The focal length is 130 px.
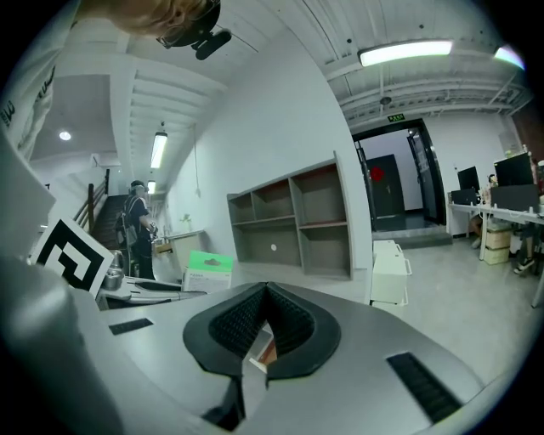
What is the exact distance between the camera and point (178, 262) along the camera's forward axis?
1213 millimetres

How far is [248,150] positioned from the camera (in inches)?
39.38

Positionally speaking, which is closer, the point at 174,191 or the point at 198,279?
the point at 198,279

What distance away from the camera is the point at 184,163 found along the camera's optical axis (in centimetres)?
211.4

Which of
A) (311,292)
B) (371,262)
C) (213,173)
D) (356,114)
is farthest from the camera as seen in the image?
(356,114)

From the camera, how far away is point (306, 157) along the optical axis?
2.350 ft

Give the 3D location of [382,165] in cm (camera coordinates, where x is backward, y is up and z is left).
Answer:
(-282.9, 147.9, -315.9)

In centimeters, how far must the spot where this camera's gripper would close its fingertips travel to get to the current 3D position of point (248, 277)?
74.4

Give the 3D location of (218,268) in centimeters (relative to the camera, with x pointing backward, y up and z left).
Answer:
(-17.6, -7.7, 7.9)

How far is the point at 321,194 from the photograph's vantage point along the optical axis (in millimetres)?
685

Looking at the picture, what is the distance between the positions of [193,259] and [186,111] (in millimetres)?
2399

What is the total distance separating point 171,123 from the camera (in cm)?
150.1

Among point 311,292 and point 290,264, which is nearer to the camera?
point 311,292

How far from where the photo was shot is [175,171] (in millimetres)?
2563

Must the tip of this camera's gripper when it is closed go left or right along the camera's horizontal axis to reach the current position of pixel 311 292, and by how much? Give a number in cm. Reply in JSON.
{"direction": "right", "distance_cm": 3.8}

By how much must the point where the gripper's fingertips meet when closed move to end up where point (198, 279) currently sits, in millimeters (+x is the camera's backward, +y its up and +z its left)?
(-48, -35, 94)

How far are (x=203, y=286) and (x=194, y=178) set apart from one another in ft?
6.886

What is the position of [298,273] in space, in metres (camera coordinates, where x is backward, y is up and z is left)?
(-0.705, -0.333, -0.162)

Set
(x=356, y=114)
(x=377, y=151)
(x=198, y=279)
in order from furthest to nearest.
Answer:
(x=377, y=151) > (x=356, y=114) > (x=198, y=279)

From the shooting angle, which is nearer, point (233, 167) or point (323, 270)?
point (323, 270)

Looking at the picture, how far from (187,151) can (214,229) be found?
1661 millimetres

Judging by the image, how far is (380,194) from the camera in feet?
9.872

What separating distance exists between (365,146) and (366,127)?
0.931 m

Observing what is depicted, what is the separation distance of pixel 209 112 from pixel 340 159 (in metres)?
1.854

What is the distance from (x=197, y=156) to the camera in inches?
65.50

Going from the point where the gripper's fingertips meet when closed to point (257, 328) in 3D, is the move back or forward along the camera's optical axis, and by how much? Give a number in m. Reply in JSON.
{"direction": "back", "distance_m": 0.020}

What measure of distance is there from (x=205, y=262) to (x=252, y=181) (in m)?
0.921
